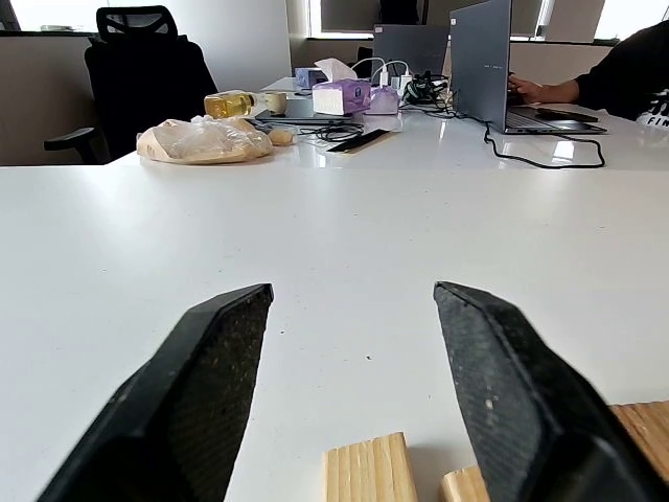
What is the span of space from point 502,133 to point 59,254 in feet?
2.660

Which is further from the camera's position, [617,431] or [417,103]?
[417,103]

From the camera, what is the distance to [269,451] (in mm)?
159

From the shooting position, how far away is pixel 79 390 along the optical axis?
18.7 cm

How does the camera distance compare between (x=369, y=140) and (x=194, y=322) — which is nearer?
(x=194, y=322)

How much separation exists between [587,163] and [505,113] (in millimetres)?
210

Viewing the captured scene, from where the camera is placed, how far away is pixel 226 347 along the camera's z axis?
70 mm

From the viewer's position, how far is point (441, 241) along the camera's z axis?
0.346 m

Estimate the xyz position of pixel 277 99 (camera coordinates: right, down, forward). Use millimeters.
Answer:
(-177, -460, 853)

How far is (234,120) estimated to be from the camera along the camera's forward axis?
581 millimetres

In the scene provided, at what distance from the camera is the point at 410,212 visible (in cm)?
40.7

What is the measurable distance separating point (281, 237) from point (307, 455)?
0.235 metres

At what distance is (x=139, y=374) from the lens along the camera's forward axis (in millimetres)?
57

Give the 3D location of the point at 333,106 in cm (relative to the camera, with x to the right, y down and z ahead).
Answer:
(-2.3, -41.0, 78.8)

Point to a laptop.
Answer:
(482,64)

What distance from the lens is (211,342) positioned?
6.4cm

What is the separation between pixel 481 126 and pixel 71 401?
0.923 meters

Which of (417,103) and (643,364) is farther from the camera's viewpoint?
(417,103)
